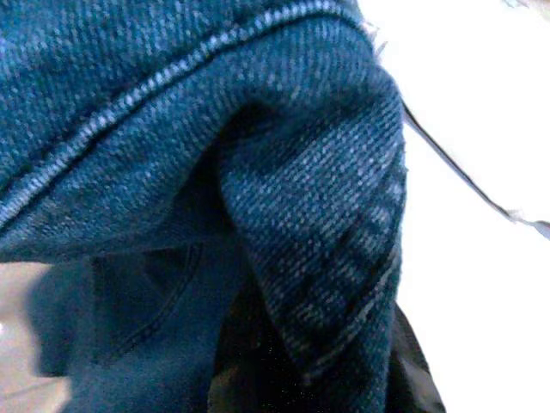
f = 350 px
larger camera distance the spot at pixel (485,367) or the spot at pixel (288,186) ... the spot at pixel (485,367)
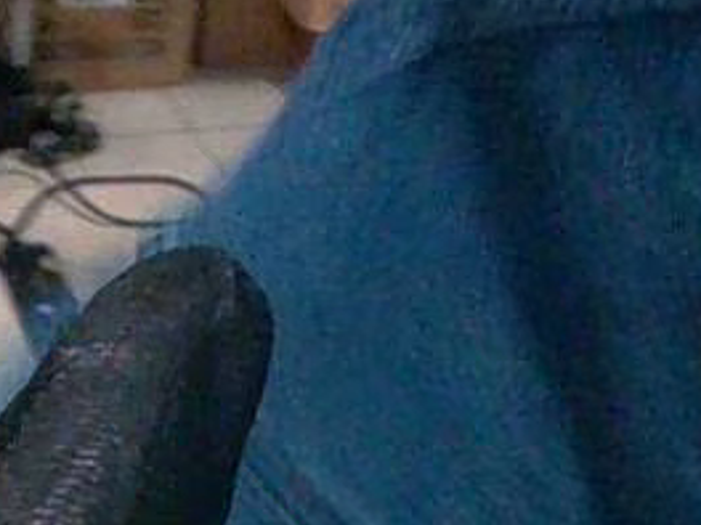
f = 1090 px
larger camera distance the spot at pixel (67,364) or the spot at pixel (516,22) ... the spot at pixel (516,22)
